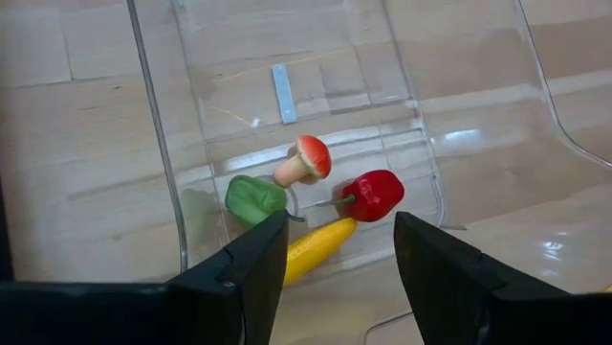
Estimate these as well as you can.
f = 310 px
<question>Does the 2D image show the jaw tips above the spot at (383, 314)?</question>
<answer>yes</answer>
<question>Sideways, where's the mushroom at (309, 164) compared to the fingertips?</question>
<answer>left by 0.4 inches</answer>
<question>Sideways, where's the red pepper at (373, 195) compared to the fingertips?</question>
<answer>right by 1.1 inches</answer>
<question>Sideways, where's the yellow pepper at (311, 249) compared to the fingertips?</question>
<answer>left by 0.3 inches</answer>
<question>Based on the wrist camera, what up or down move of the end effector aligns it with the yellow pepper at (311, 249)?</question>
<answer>down by 1.8 inches</answer>
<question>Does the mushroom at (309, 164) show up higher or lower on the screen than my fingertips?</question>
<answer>higher</answer>
